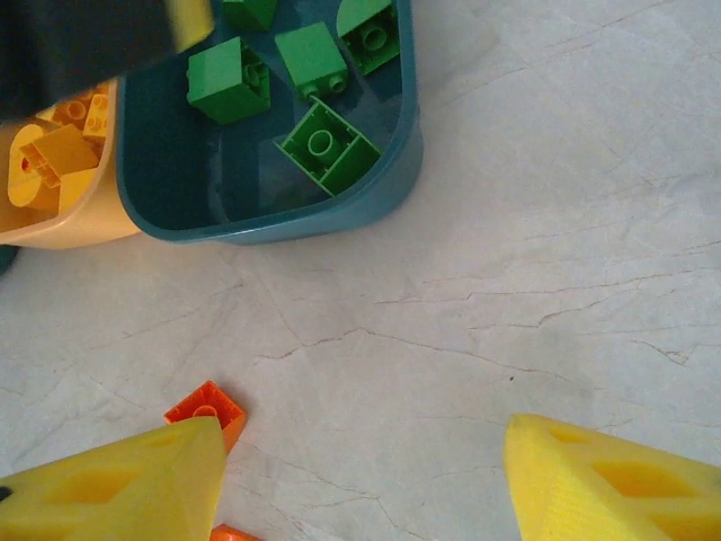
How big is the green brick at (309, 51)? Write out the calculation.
True size ≈ 4.3 cm
Edges: (299, 28), (328, 94)
Size in pixels = √((328 − 299)² + (94 − 28)²) = 72 px
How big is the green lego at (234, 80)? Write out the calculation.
True size ≈ 5.3 cm
Edges: (188, 97), (267, 68)
Size in pixels = √((267 − 188)² + (97 − 68)²) = 84 px
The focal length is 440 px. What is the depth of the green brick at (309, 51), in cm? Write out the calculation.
Depth = focal length × true size ÷ size in pixels = 440 × 4.3 ÷ 72 = 26.3 cm
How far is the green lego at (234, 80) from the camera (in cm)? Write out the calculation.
Depth = focal length × true size ÷ size in pixels = 440 × 5.3 ÷ 84 = 27.8 cm
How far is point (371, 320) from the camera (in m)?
0.238
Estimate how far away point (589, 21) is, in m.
0.220
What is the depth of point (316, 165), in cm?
22.3
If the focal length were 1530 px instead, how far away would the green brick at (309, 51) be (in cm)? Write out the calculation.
Depth = focal length × true size ÷ size in pixels = 1530 × 4.3 ÷ 72 = 91.4 cm
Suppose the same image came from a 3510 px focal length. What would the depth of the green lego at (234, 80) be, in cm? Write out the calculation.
Depth = focal length × true size ÷ size in pixels = 3510 × 5.3 ÷ 84 = 221.5 cm
